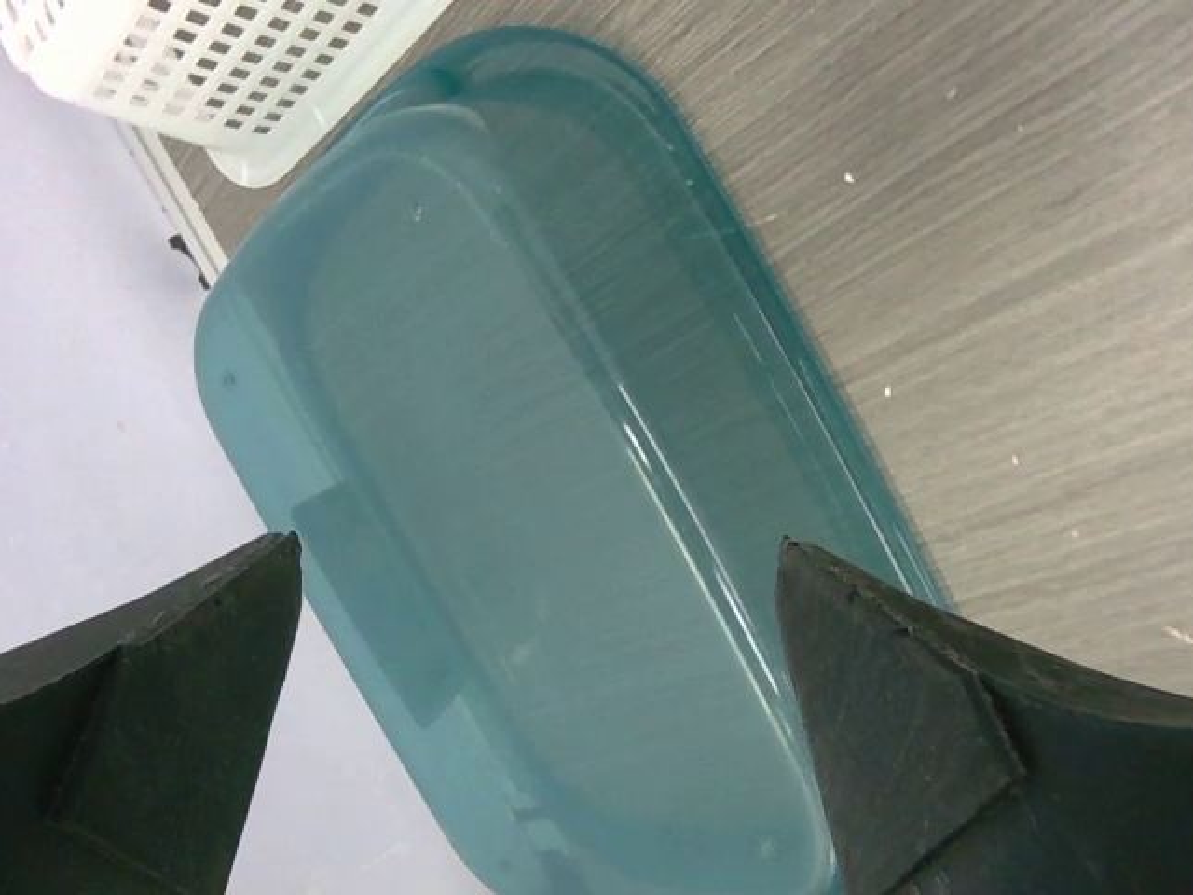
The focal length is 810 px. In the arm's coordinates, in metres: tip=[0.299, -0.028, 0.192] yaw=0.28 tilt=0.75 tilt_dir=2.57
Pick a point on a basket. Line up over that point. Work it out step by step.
Basket: pixel (239, 75)
Where the gripper would land: (799, 365)
Offset right in the picture ≈ -0.226 m
Offset up in the picture ≈ 0.105 m
Picture right, in the arm's axes = (cos(yaw), sin(yaw)) = (cos(0.28), sin(0.28)) = (0.961, 0.276)
Picture up, in the arm's axes = (-sin(yaw), cos(yaw)) = (-0.276, 0.961)
Move = offset right × picture right + offset up × picture up = -0.226 × (0.961, 0.276) + 0.105 × (-0.276, 0.961) = (-0.246, 0.039) m
New position = tip + move = (0.299, -0.028) + (-0.246, 0.039) = (0.053, 0.011) m
Distance to move = √((-0.246)² + 0.039²) = 0.249 m
Already lined up (within 0.02 m)? 0.249 ≥ 0.02, so no
